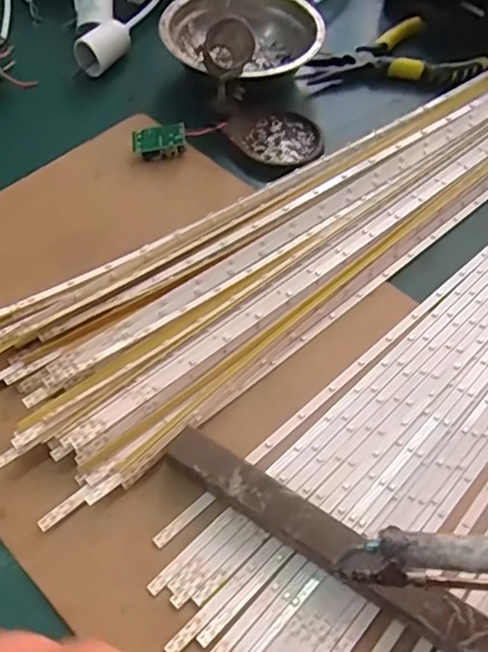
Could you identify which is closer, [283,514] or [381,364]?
[283,514]

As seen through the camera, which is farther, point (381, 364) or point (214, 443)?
point (381, 364)

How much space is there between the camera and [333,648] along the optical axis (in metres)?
0.264

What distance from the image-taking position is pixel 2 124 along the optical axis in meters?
0.468

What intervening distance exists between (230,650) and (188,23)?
465mm

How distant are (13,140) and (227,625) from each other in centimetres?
38.1

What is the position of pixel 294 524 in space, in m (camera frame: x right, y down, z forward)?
(0.023, 0.093, 0.279)

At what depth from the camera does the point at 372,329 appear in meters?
0.365

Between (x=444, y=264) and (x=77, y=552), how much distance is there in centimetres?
28.8

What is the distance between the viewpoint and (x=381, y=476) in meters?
0.310

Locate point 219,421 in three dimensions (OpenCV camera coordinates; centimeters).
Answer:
(-1.3, 5.1, 31.7)

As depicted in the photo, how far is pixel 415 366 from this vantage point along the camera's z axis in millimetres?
349

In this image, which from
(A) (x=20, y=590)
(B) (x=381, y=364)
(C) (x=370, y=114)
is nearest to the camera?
(A) (x=20, y=590)

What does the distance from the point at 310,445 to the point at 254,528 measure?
0.054 metres

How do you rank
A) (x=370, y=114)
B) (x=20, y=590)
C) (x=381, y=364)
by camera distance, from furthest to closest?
(x=370, y=114) → (x=381, y=364) → (x=20, y=590)

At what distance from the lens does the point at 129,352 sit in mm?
330

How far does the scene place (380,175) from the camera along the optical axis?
1.350 ft

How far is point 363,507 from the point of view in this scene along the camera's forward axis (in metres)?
0.300

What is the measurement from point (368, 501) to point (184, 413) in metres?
0.104

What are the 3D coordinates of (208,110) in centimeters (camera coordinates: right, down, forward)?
(-2.7, -16.2, 45.3)

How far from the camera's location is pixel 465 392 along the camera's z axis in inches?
13.35

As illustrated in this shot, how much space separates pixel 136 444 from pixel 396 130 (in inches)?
11.77
